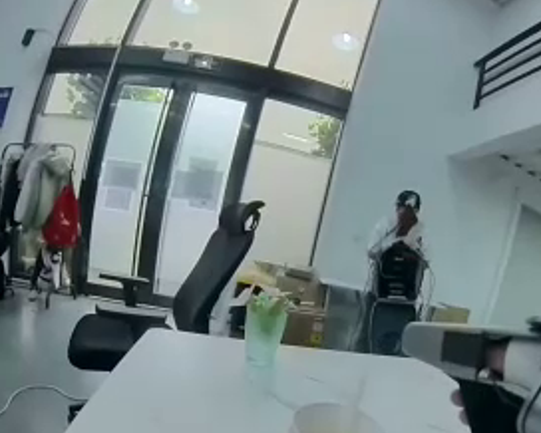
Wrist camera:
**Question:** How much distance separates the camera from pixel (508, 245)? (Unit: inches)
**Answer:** about 110.0 inches

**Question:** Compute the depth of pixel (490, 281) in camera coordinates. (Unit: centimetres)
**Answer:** about 279.9 centimetres

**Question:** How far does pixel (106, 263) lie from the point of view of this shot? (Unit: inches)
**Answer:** about 125.8 inches

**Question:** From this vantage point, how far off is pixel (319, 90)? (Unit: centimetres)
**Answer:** about 317.2 centimetres

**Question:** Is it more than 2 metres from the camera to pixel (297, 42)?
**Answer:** yes

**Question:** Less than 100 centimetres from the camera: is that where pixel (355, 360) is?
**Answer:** yes

